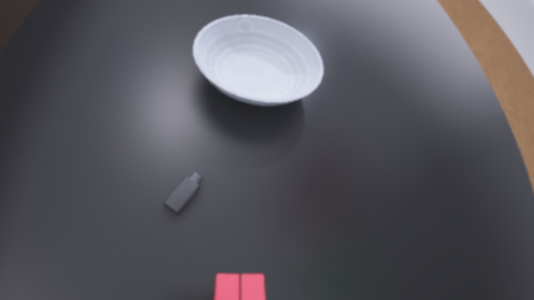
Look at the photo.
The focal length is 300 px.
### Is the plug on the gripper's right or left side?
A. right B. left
B

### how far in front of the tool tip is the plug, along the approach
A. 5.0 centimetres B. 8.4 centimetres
B

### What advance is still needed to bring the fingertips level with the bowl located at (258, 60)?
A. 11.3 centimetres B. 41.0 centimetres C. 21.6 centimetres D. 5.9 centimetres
C

